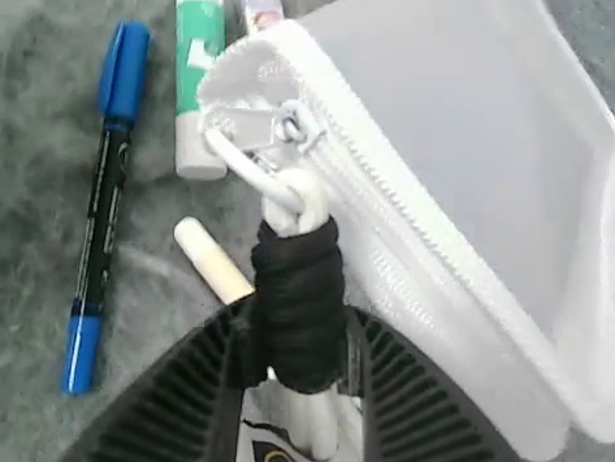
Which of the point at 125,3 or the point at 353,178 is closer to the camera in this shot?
the point at 353,178

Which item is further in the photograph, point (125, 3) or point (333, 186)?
point (125, 3)

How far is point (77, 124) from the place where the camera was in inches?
9.45

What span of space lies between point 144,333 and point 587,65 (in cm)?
26.2

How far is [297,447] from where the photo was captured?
13.5 centimetres

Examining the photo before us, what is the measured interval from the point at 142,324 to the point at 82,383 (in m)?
0.028

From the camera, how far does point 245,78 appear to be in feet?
0.426

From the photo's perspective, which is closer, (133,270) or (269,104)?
(269,104)

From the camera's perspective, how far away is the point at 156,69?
0.826 ft

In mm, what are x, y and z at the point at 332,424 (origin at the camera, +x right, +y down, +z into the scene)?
(6, 44, 132)

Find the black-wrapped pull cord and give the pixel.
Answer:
(295, 301)

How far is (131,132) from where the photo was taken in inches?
9.57

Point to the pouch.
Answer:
[472,146]

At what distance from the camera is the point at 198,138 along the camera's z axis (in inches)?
9.21

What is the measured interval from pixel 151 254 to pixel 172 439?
14.9cm

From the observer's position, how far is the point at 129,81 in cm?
23.7

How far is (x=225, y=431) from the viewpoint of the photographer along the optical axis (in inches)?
3.93

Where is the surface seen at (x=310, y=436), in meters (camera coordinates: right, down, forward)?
(0.001, 0.046, 0.132)

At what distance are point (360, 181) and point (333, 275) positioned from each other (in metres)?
0.021
